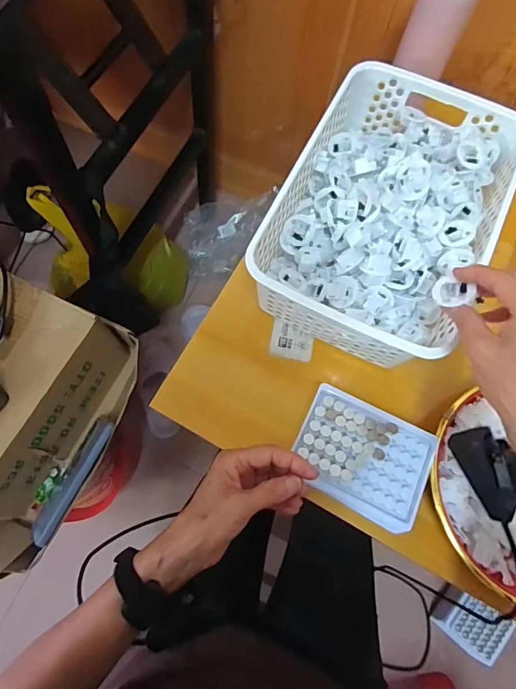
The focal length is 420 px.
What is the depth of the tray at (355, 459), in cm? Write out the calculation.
Endpoints: (299, 430), (424, 490)
True size: about 13.9 cm
Apparent size = sqrt((424 - 299)^2 + (490 - 430)^2) = 139 px
Distance from the camera = focal length * true size / apparent size = 420 * 13.9 / 139 = 42.0 cm
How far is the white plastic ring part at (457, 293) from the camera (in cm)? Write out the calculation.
Endpoints: (431, 291), (477, 291)
True size: about 3.9 cm
Apparent size = 477 - 431 = 46 px
Distance from the camera = focal length * true size / apparent size = 420 * 3.9 / 46 = 35.6 cm
